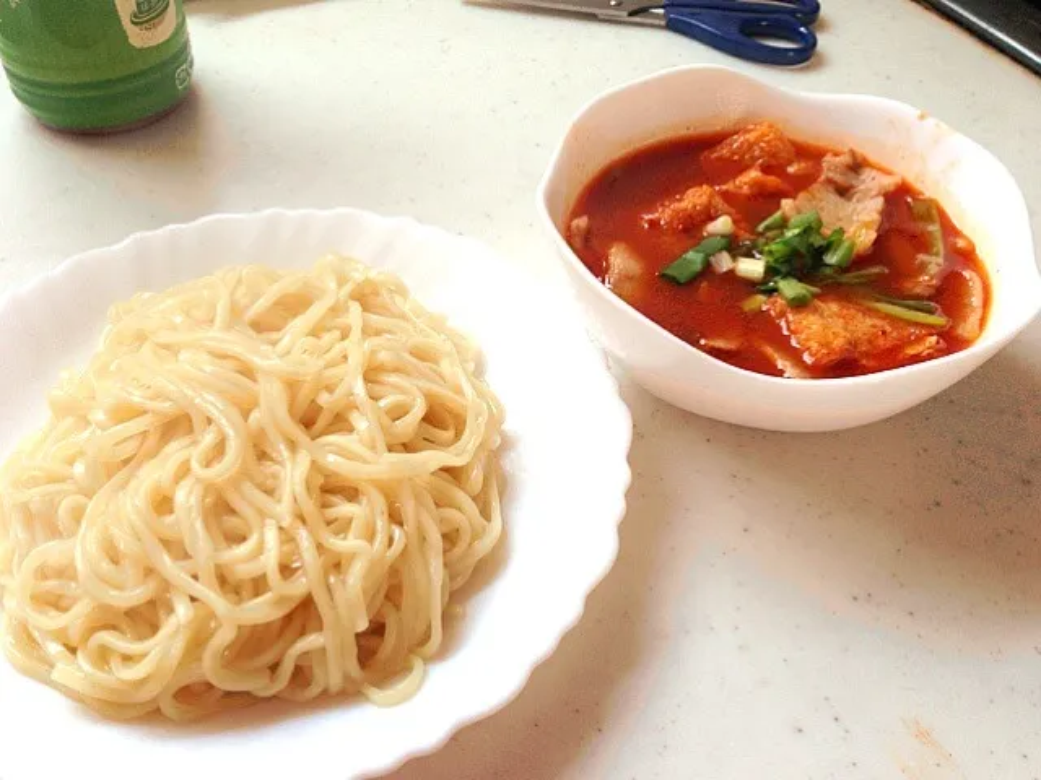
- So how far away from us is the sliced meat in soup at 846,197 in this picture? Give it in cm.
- Maybe 51.0 centimeters.
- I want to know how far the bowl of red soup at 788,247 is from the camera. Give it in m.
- About 0.481 meters from the camera.
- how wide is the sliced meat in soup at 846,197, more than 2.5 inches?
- nope
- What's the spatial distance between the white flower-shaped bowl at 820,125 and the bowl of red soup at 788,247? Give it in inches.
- It's about 2.7 inches.
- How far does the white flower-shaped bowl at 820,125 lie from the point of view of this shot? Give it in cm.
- Its depth is about 52.6 centimeters.
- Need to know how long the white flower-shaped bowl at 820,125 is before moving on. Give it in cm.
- 17.0 centimeters, roughly.
